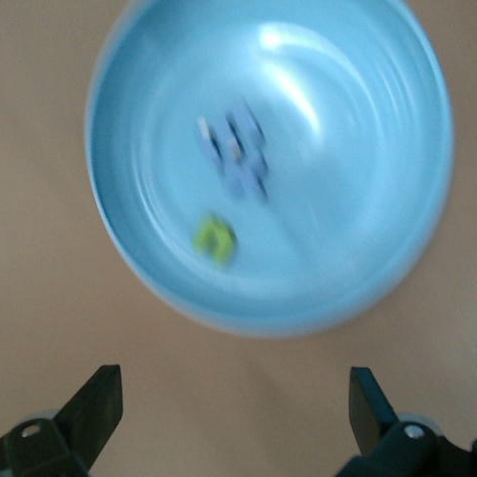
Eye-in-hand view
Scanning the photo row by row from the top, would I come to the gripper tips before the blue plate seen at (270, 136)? No.
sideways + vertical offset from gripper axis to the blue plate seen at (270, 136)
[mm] Move 17 millimeters right and 117 millimeters up.
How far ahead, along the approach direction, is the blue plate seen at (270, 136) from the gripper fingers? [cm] Still 7 centimeters.
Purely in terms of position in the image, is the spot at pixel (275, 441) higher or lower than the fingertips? The spot at pixel (275, 441) is lower in the image.
